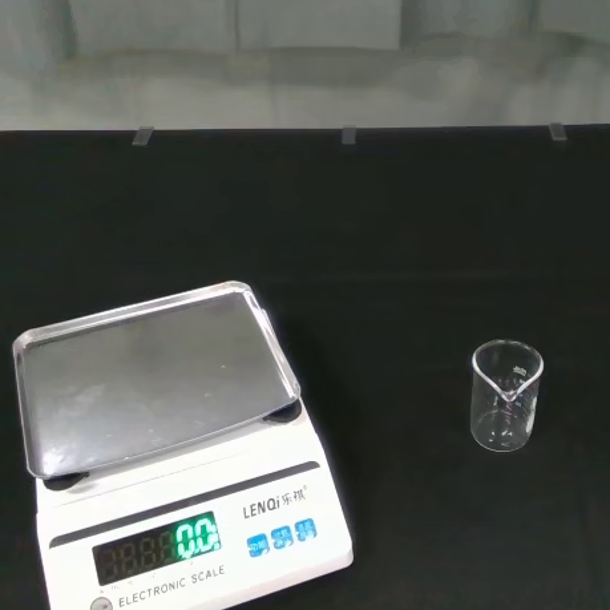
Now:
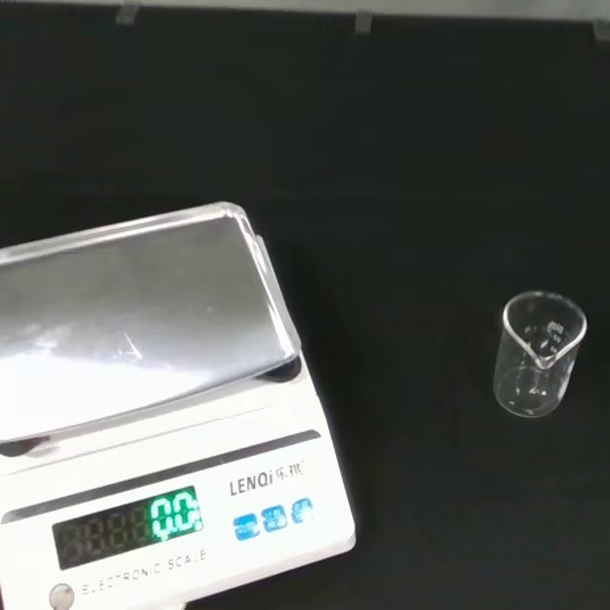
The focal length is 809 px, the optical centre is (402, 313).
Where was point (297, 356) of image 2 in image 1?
[296, 400]
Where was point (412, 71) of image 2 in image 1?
[392, 173]
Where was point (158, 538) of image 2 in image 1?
[183, 558]
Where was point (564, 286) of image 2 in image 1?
[530, 342]
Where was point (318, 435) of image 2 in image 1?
[317, 465]
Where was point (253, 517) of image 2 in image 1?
[263, 537]
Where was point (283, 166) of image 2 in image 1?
[282, 256]
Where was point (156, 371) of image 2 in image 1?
[178, 417]
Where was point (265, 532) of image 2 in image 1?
[274, 549]
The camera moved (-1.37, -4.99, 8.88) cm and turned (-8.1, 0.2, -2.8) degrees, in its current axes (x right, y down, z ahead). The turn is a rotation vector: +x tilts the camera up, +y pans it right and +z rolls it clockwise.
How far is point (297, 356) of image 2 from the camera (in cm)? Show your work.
In image 1: (296, 400)
Lens distortion: small
With the camera's turn undone = (296, 400) rotated by (8.1, -0.2, 2.8) degrees = (292, 280)
Disparity in y = 280 − 356 = -76 px
Pixels from centre = 280 − 313 = -33 px
Depth = (focal length × move down − pixels from centre × move ahead) ÷ disparity = (809 × (-4.99) − (-33) × 8.88) ÷ (-76) = (-4036.91 − (-293.04)) ÷ (-76) = -3743.87 ÷ (-76) = 49.3 cm
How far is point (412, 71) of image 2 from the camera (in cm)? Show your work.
In image 1: (392, 173)
Lens distortion: small
With the camera's turn undone = (392, 173) rotated by (8.1, -0.2, 2.8) degrees = (399, 51)
Disparity in y = 51 − 71 = -20 px
Pixels from centre = 51 − 313 = -262 px
Depth = (focal length × move down − pixels from centre × move ahead) ÷ disparity = (809 × (-4.99) − (-262) × 8.88) ÷ (-20) = (-4036.91 − (-2326.56)) ÷ (-20) = -1710.35 ÷ (-20) = 85.5 cm
